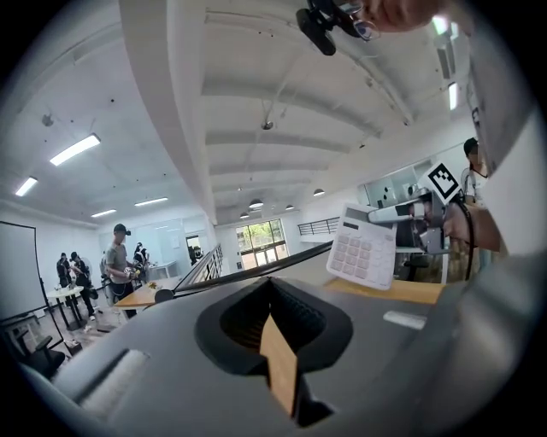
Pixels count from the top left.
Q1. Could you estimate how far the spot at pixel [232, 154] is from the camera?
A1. 4.04 m.

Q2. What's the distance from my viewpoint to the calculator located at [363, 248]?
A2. 0.19 m.

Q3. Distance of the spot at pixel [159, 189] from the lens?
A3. 3.97 m.

